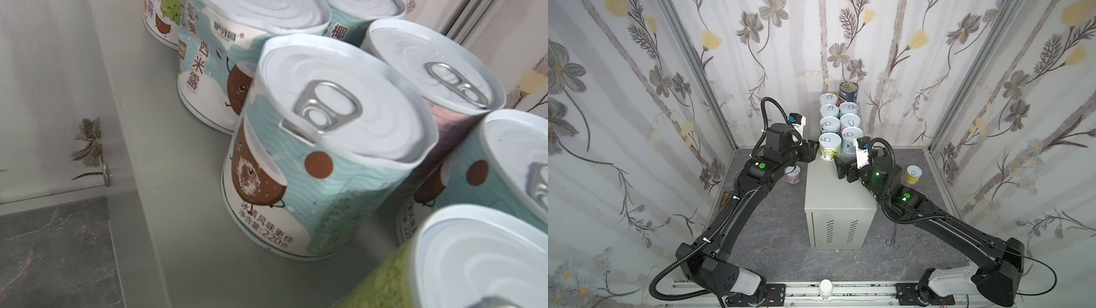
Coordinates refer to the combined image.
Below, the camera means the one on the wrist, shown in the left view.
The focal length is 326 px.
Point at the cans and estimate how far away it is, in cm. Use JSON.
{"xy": [333, 145], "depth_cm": 10.1}
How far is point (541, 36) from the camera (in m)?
0.573
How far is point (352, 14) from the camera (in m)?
0.182
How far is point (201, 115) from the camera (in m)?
0.185
